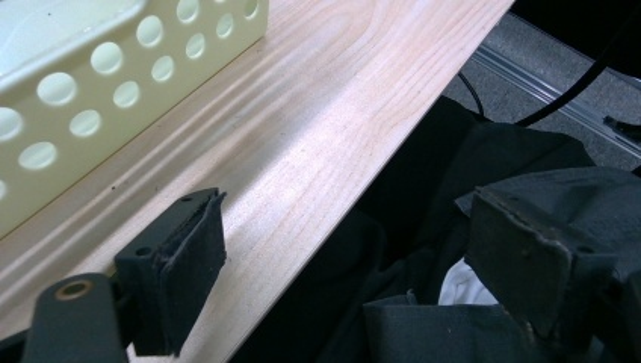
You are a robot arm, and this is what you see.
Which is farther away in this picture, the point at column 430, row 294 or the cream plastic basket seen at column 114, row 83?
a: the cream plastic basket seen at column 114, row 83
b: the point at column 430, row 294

b

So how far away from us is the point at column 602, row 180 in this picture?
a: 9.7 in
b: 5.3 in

a

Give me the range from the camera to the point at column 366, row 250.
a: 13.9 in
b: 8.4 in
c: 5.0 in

b

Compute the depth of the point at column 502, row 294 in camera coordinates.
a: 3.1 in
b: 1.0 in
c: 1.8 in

a

